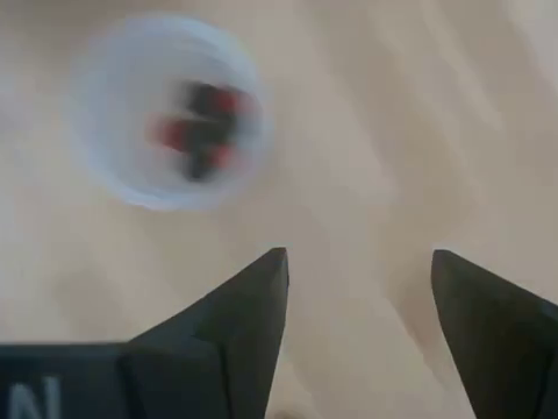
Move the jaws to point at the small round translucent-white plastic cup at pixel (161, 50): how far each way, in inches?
left by 4 inches, up by 3 inches
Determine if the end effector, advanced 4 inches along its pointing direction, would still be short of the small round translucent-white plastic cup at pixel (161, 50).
yes
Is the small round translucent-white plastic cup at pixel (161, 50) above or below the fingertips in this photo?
above
